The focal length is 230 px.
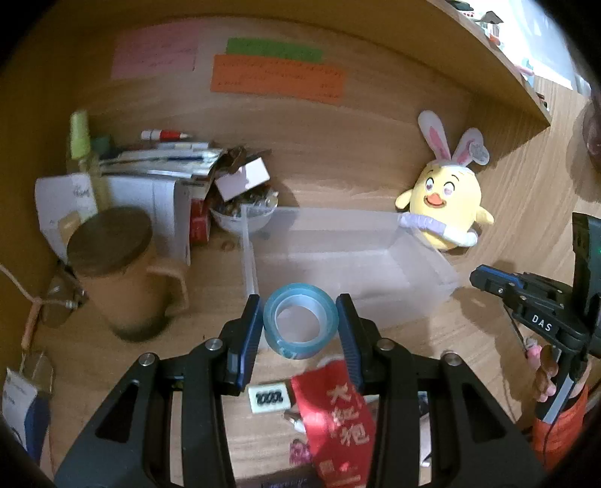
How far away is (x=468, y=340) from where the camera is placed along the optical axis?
0.817 ft

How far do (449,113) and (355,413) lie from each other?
0.548m

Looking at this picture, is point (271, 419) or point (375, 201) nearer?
point (271, 419)

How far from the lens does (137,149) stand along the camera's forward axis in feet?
0.923

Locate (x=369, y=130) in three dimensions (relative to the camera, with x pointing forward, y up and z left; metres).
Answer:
(0.373, 0.205, -0.126)

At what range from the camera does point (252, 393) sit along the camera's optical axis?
0.165 metres

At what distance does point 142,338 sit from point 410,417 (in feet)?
0.808

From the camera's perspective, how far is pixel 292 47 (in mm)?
256

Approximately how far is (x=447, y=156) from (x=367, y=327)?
1.468ft

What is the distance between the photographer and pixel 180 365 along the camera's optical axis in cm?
6.7

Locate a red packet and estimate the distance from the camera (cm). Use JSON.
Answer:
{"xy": [338, 417], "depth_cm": 14.1}

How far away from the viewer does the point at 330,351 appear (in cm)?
22.8

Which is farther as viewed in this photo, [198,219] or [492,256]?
[492,256]

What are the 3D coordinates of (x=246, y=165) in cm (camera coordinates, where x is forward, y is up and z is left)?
(29.9, 10.6, 7.3)

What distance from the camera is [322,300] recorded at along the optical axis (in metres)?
0.120

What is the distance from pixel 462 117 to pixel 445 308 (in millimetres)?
421

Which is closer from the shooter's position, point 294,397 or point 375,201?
point 294,397

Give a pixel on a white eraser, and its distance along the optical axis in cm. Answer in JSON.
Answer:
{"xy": [269, 398], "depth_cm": 16.3}

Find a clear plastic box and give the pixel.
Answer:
[425, 270]

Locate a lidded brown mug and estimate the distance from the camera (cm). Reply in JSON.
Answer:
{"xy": [120, 274], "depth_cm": 13.5}

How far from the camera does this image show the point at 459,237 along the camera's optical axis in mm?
335
